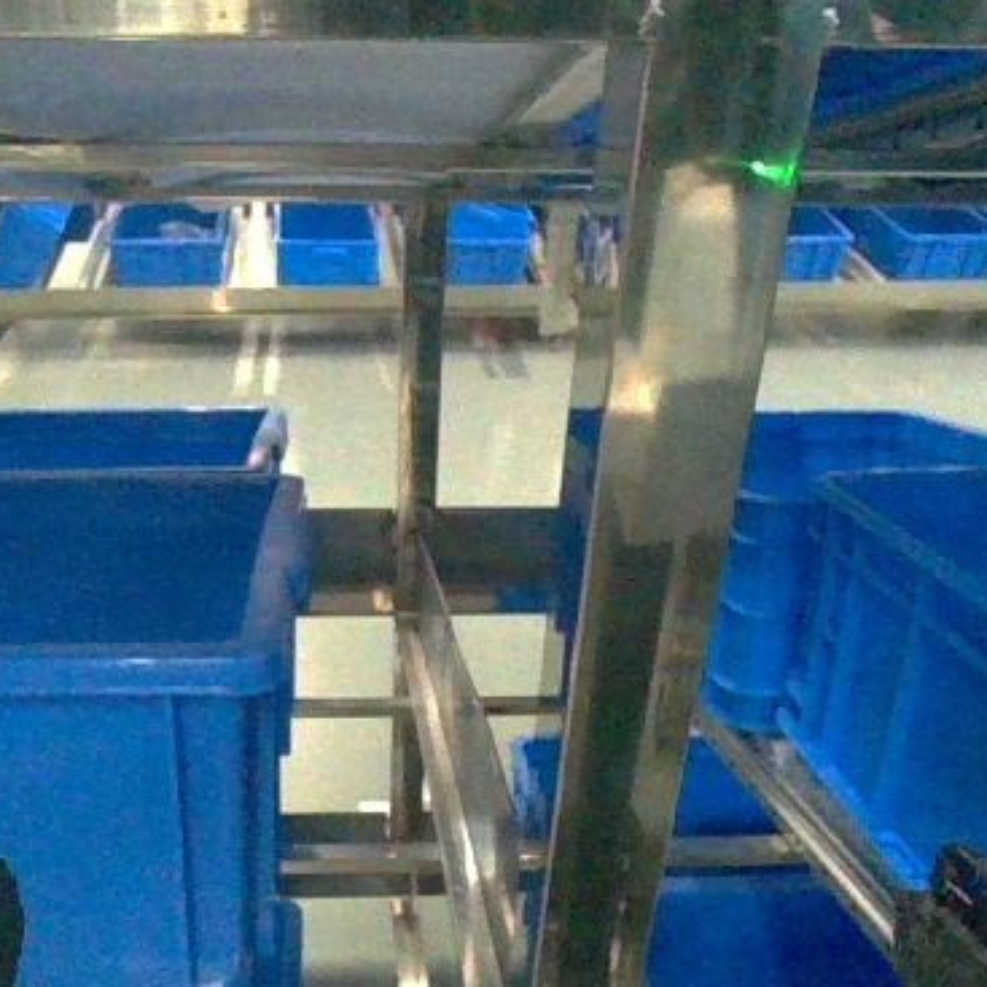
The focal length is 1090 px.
distance from fingertips to the rack at (x=525, y=28) (mm) = 196
